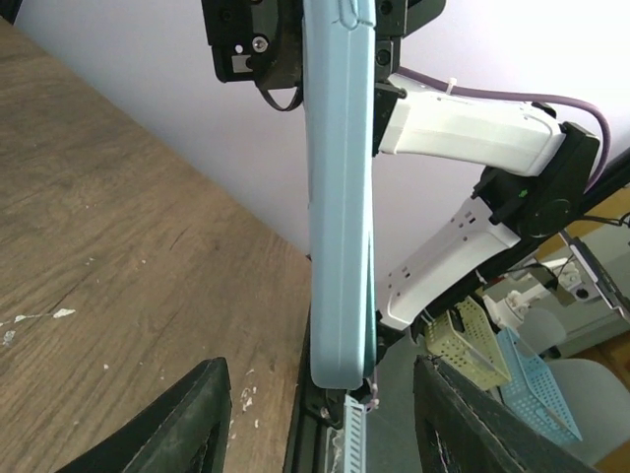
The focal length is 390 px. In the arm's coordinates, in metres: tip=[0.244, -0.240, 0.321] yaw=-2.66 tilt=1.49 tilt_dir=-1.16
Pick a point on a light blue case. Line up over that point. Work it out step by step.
Light blue case: at (338, 25)
Going straight down, the gripper lands at: (321, 380)
Error right in the picture ≈ -0.047 m, after correcting for the viewing angle (in raw pixels, the point is right of the landing spot)
Error up in the picture ≈ 0.025 m
Picture right, in the arm's axes = (cos(yaw), sin(yaw)) = (cos(-2.66), sin(-2.66)) = (-0.886, -0.463)
Picture up, in the arm's axes = (-sin(yaw), cos(yaw)) = (0.463, -0.886)
Move = error right × picture right + error up × picture up = -0.047 × (-0.886, -0.463) + 0.025 × (0.463, -0.886) = (0.053, 0.000) m
Goal = tip + move = (0.244, -0.240) + (0.053, 0.000) = (0.297, -0.240) m
Length of the move = √(0.053² + 0.000²) = 0.053 m
Lined up to begin with (within 0.02 m)? 0.053 ≥ 0.02, so no
